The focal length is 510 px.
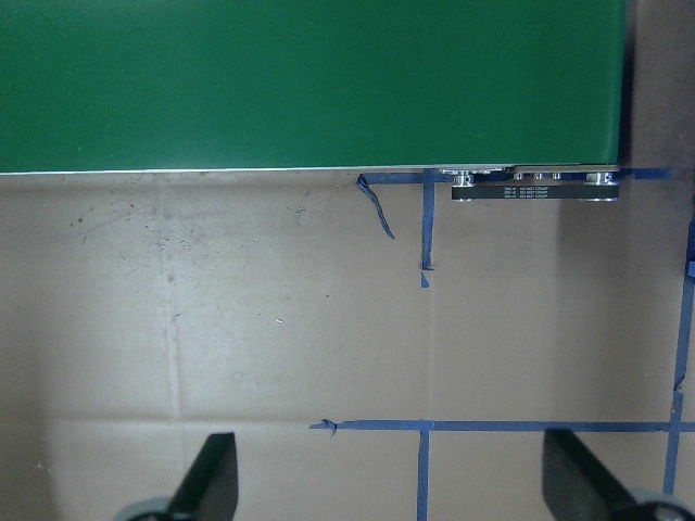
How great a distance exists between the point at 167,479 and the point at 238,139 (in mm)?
358

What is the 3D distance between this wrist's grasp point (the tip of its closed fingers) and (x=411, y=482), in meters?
0.386

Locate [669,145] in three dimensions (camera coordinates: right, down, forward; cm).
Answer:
(28.2, -10.1, 44.3)

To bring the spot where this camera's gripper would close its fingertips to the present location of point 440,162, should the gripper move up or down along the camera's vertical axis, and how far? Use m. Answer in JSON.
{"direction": "up", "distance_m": 0.133}

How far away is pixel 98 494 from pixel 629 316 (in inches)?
22.05

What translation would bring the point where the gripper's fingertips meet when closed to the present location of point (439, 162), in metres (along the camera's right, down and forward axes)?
(0.056, -0.133, 0.225)

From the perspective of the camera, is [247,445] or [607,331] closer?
[607,331]

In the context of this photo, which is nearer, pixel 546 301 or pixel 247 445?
pixel 546 301

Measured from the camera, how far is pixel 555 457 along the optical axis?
13.6 cm

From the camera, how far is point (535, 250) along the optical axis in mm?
464

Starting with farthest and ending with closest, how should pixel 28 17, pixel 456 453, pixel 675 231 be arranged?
pixel 456 453, pixel 675 231, pixel 28 17

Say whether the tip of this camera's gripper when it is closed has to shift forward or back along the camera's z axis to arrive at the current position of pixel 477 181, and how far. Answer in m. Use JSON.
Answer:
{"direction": "forward", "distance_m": 0.247}

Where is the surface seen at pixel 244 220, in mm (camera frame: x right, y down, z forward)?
(-98, -37, 474)

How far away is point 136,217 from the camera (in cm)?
47.9

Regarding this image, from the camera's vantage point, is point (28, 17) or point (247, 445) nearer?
point (28, 17)

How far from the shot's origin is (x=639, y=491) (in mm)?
494

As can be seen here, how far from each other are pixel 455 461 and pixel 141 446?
0.317m

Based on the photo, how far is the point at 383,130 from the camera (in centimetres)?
38.5

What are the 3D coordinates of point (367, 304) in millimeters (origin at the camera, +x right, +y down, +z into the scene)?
(17, 42, 480)

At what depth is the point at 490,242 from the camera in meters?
0.465

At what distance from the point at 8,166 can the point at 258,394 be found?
29.4 cm

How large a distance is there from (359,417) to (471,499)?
0.141 meters

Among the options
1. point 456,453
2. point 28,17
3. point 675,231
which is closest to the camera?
point 28,17

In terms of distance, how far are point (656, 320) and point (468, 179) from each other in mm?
233

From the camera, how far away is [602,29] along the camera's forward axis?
0.368 meters

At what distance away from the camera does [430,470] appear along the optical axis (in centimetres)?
50.2

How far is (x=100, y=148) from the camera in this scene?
39.7cm
